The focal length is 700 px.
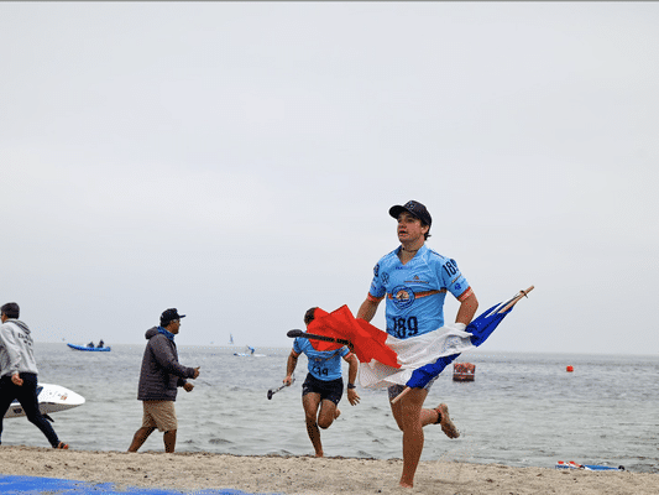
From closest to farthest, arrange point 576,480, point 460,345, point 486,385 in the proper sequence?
1. point 460,345
2. point 576,480
3. point 486,385

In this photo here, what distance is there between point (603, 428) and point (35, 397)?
606 inches

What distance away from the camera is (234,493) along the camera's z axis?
598 centimetres

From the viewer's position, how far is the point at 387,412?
22.8m

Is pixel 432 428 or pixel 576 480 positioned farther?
pixel 432 428

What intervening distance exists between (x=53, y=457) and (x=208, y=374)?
53382 millimetres

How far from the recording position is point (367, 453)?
13492 millimetres

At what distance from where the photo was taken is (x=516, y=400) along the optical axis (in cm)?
3129

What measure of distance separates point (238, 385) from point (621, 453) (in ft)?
98.5

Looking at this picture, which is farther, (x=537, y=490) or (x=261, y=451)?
(x=261, y=451)

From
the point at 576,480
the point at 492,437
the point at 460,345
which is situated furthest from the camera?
the point at 492,437

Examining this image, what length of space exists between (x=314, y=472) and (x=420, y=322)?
7.83 feet

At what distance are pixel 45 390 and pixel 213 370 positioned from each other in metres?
56.5

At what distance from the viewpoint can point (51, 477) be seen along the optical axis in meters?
6.67

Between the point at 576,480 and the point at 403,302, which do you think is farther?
the point at 576,480

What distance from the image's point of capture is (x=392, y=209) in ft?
19.7

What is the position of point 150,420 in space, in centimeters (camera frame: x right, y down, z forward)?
(-236, 227, 921)

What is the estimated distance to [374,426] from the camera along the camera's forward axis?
18.4 m

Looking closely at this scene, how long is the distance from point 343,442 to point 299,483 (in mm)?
8824

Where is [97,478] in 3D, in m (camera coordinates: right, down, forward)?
(-2.21, 2.20, 6.67)

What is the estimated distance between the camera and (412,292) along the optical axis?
5880 millimetres

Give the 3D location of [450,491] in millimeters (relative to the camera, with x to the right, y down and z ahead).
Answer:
(1079, 2175, 6200)

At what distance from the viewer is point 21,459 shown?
7.65 meters
